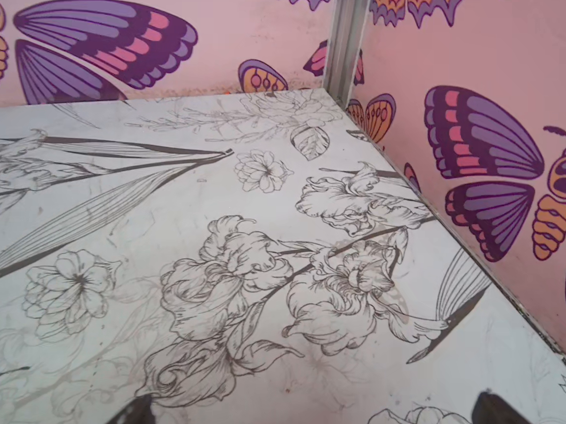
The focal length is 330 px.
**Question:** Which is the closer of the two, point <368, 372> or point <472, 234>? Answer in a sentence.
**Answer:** Point <368, 372> and point <472, 234> differ in depth, and the closer of them is point <368, 372>.

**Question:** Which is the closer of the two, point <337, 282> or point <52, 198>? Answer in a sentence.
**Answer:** Point <337, 282> and point <52, 198> differ in depth, and the closer of them is point <337, 282>.

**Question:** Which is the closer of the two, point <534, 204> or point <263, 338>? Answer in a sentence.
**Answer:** Point <534, 204> and point <263, 338> differ in depth, and the closer of them is point <263, 338>.

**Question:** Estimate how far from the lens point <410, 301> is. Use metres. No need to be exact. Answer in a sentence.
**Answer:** The camera sees point <410, 301> at a depth of 0.23 m.

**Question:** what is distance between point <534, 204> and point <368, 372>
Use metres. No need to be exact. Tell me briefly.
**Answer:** Straight-line distance, point <534, 204> to point <368, 372>: 0.20 m.

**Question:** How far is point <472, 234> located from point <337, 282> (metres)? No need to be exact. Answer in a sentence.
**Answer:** The Euclidean distance from point <472, 234> to point <337, 282> measures 0.19 m.

